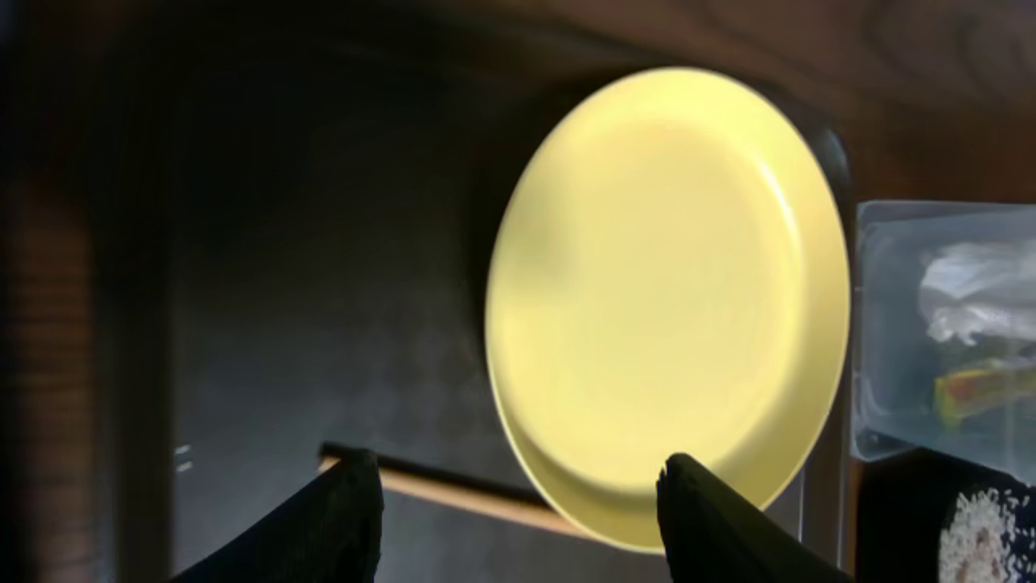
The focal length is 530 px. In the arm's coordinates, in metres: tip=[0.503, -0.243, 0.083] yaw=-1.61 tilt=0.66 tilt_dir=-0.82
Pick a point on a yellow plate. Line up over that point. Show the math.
Yellow plate: at (667, 302)
Going straight down, the gripper lands at: (391, 392)
Gap right in the picture ≈ 0.114 m
Gap up in the picture ≈ 0.029 m
Picture right, in the arm's axes = (cos(yaw), sin(yaw)) = (cos(-1.61), sin(-1.61)) = (-0.039, -0.999)
Picture up, in the arm's axes = (-sin(yaw), cos(yaw)) = (0.999, -0.039)
Move = gap right × picture right + gap up × picture up = 0.114 × (-0.039, -0.999) + 0.029 × (0.999, -0.039) = (0.025, -0.115) m
Target = tip + move = (0.503, -0.243) + (0.025, -0.115) = (0.528, -0.358) m
Length of the move = √(0.025² + (-0.115)²) = 0.118 m
Lined up already (within 0.02 m)? 0.118 ≥ 0.02, so no
